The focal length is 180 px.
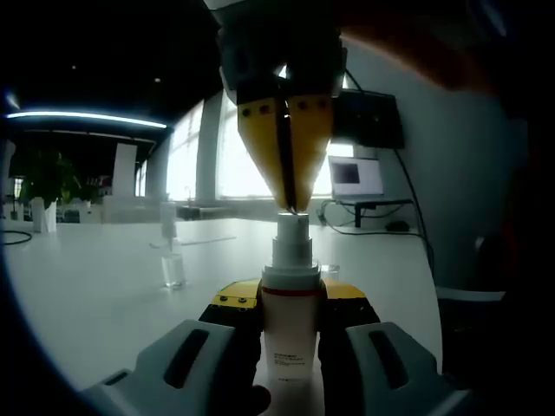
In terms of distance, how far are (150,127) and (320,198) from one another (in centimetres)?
423.6

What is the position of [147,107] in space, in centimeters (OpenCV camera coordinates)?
(-257.7, -176.6, 247.3)

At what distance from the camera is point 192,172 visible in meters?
2.82

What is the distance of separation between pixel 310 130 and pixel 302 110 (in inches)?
0.44

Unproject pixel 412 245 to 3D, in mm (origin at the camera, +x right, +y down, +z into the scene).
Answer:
(353, 126, 401)

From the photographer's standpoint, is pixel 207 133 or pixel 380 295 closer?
pixel 380 295

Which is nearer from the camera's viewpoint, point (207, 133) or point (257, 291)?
point (257, 291)

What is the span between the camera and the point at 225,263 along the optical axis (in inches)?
13.85

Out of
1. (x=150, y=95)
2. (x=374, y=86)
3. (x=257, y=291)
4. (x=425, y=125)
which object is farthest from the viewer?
(x=150, y=95)

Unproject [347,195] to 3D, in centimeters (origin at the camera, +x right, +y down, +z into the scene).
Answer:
(34.3, -2.2, 94.4)

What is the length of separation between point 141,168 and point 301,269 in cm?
597.6

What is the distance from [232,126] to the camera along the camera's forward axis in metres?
2.17

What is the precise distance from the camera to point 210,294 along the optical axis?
0.21 m

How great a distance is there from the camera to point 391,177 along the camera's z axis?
39.62 inches

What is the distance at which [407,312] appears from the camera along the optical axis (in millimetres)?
137

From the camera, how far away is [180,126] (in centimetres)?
331.0

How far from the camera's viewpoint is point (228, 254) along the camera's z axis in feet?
1.37

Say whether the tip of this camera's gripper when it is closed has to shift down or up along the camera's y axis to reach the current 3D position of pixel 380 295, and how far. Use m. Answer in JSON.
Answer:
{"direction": "down", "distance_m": 0.073}

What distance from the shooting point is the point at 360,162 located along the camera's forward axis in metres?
1.01

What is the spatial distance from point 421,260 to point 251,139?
0.39 metres

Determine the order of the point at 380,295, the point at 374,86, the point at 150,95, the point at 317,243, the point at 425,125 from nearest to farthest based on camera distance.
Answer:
the point at 380,295
the point at 317,243
the point at 425,125
the point at 374,86
the point at 150,95

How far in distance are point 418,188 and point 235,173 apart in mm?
1854

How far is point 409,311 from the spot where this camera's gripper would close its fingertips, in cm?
15.8

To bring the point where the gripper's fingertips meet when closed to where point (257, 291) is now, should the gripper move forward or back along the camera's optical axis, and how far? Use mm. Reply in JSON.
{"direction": "back", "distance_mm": 36}

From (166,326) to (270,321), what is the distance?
129mm

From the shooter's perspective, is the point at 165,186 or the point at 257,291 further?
the point at 165,186

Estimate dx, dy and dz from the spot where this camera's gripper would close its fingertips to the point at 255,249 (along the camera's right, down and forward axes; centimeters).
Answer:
(-7.1, 8.2, 35.1)
